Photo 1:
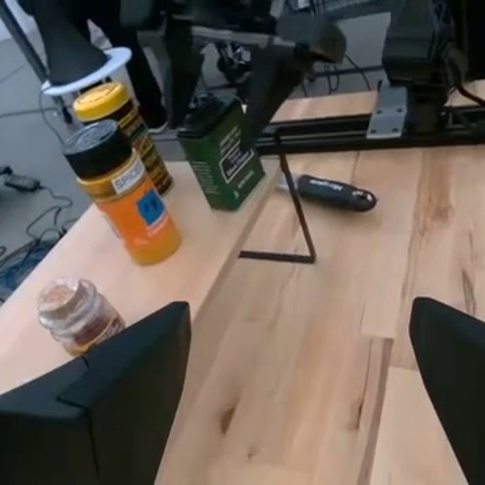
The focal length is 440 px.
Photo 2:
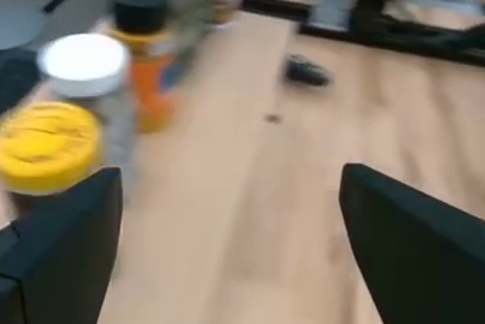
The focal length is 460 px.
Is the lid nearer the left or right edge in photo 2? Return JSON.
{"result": "left"}

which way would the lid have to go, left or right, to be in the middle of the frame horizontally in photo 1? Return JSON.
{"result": "right"}

